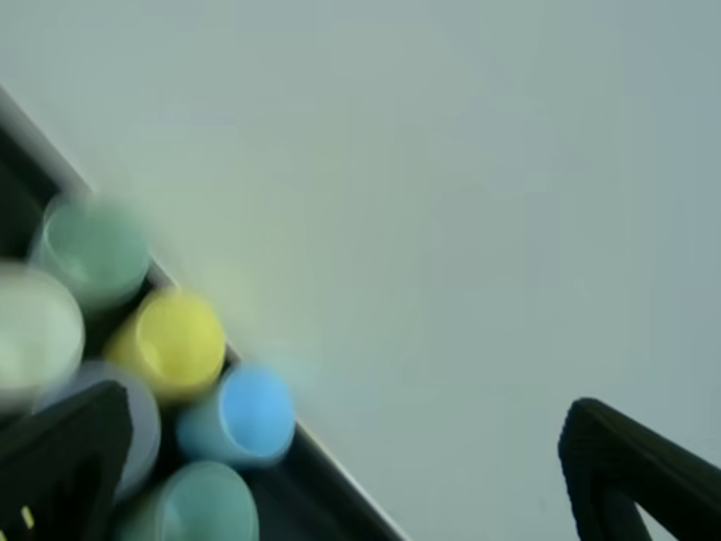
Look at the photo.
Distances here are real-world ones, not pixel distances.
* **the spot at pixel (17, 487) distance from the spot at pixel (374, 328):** 31.5 centimeters
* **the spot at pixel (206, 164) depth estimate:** 35.1 centimeters
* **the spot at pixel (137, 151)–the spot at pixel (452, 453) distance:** 35.3 centimeters
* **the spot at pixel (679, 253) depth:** 29.4 centimeters
